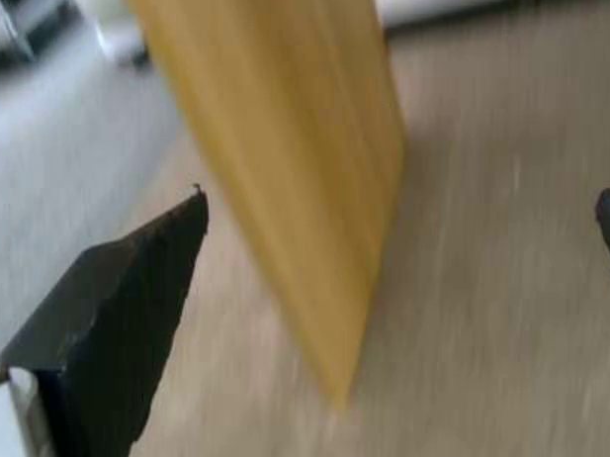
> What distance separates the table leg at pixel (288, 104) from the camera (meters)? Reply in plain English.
The range from the camera to the table leg at pixel (288, 104) is 0.426 m.
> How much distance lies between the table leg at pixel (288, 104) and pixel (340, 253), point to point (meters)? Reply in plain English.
The vector from the table leg at pixel (288, 104) to pixel (340, 253) has a length of 0.143 m.
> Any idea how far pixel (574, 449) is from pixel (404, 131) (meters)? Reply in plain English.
A straight line from pixel (574, 449) to pixel (404, 131) would be 0.406 m long.
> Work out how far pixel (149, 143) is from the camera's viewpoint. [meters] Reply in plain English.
By my estimate, pixel (149, 143) is 1.063 m from the camera.
